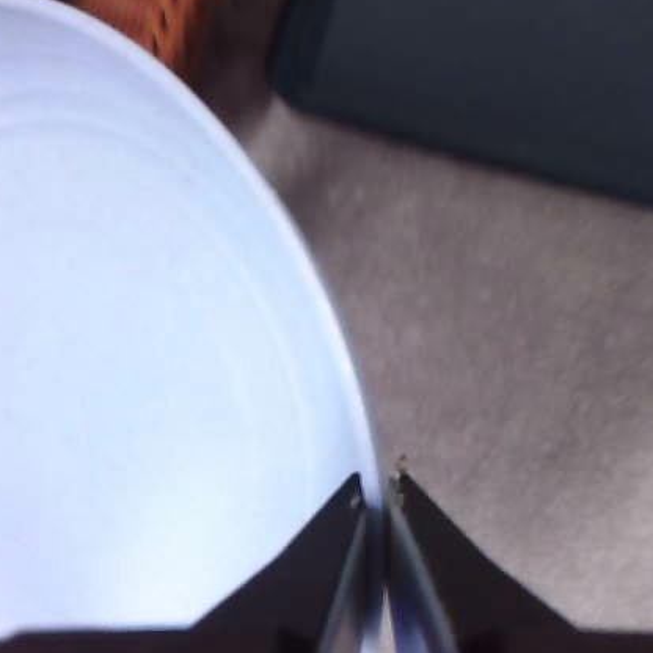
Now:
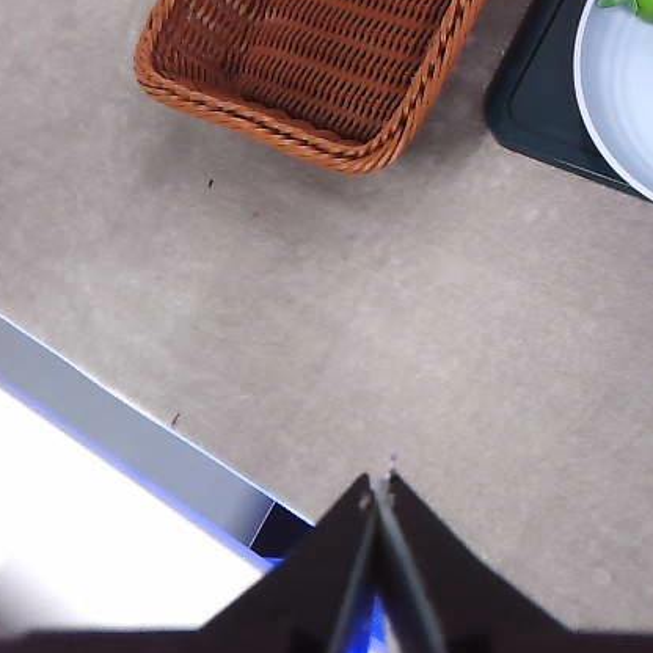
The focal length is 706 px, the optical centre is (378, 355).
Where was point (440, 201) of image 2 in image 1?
hidden
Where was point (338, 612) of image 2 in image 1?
on the gripper
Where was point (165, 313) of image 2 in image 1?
out of view
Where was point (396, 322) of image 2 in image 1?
hidden
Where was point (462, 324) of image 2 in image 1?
hidden
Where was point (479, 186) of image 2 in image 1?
[271, 167]
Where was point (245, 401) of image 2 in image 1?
hidden
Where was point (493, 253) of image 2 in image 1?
hidden
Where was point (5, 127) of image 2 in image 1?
out of view
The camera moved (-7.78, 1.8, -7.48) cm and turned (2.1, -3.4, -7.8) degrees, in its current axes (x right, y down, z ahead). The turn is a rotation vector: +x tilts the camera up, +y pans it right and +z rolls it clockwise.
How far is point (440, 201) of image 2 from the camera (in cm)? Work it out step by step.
Same point in image 1: hidden, so can't triangulate
Estimated depth: about 41.9 cm
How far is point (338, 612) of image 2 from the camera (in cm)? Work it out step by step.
Same point in image 1: it moves with the camera, so can't triangulate
Estimated depth: about 8.3 cm
